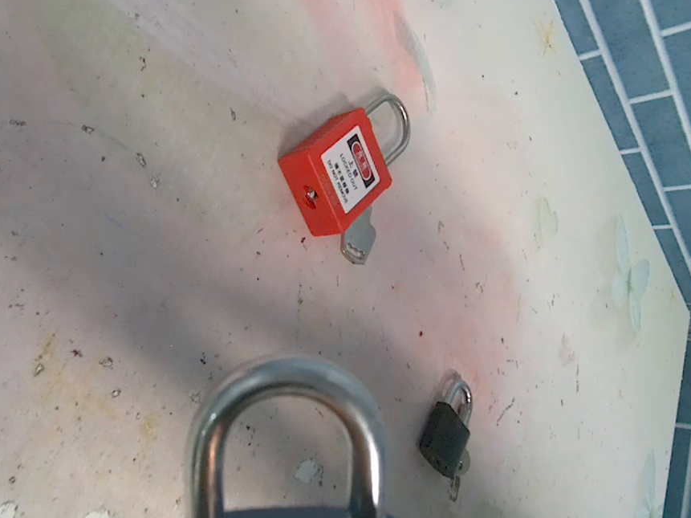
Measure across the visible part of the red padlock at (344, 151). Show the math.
Actual span: about 4.2 cm
Opposite edges: (324, 125), (378, 196)
Apparent span = sqrt((378 - 324)^2 + (196 - 125)^2) = 89 px
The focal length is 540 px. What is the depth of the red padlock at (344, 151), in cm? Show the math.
Depth = focal length * actual span / apparent span = 540 * 4.2 / 89 = 25.5 cm
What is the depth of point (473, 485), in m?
0.347
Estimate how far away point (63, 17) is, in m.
0.184
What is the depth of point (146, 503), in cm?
20.0
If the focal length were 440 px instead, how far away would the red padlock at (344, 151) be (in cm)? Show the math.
Depth = focal length * actual span / apparent span = 440 * 4.2 / 89 = 20.8 cm
